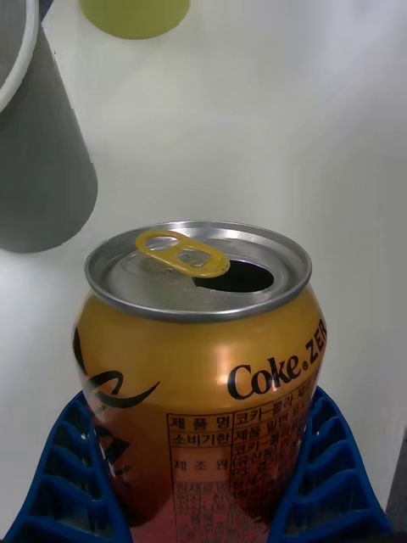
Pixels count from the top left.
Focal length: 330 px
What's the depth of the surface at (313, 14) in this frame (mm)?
Maybe 474 millimeters.
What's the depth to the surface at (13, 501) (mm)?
The surface at (13, 501) sits about 344 millimeters away.
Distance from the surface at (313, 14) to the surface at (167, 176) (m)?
They're about 0.327 meters apart.
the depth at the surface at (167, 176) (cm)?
Around 41.8 centimeters.
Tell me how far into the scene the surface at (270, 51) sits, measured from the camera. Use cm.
That's 45.9 centimeters.
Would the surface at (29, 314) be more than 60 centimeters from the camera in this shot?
No.
